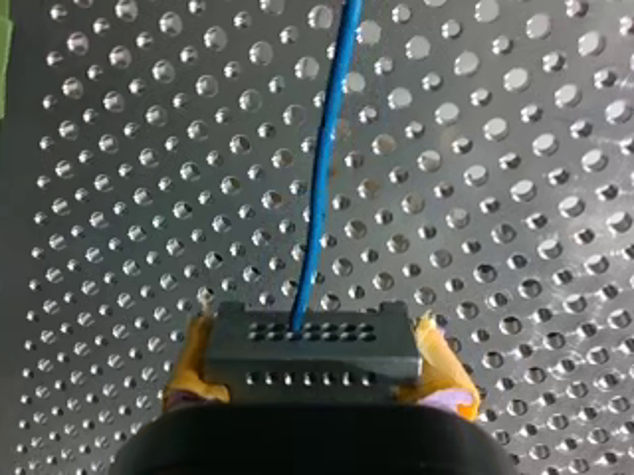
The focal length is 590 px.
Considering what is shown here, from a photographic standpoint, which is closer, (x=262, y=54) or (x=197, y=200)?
(x=262, y=54)

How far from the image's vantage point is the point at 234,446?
0.248 feet

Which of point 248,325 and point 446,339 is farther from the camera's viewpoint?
point 446,339

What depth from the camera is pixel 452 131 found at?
24.7cm

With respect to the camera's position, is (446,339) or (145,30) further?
(446,339)

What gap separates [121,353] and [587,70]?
25.9 centimetres

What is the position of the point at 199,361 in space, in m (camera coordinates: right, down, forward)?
(-0.024, 0.025, 0.121)

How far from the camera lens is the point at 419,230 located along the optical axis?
0.870 ft

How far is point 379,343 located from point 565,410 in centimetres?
20.6

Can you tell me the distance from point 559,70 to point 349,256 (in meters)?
0.11

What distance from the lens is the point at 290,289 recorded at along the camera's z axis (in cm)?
29.1

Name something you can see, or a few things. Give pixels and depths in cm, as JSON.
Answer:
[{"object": "connector", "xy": [314, 343], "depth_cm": 11.8}]

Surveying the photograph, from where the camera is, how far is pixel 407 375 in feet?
0.38

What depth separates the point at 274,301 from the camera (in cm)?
29.2

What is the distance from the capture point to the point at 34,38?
0.26 meters

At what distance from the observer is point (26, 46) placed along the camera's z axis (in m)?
0.27

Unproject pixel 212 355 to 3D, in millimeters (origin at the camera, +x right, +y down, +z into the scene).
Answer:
(-20, 23, 115)

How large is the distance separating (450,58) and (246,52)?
0.08m
